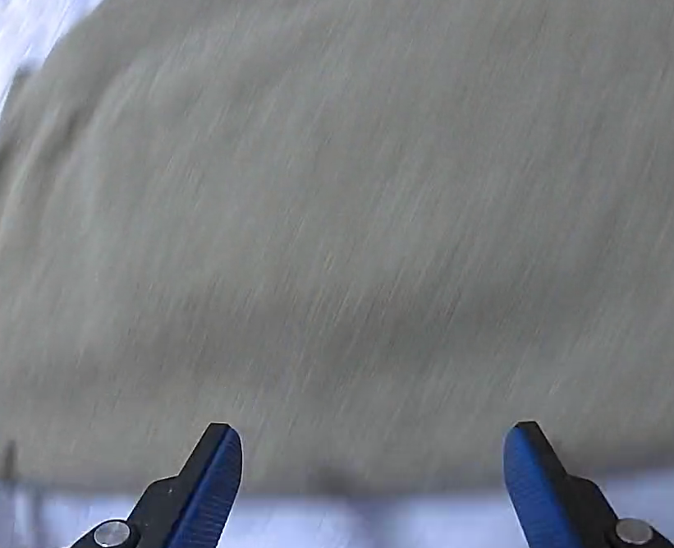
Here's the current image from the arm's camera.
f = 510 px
The camera sees point [299, 106] at a depth of 6.9 in.
From the viewpoint of this photo, point [272, 379] is 6.7 in away.
Point [552, 379] has a depth from the camera of 5.1 in.
Point [617, 429] appears at a camera distance of 4.7 in.
Ranking point [456, 338] and point [316, 500] by depth, the farther comes out as point [316, 500].
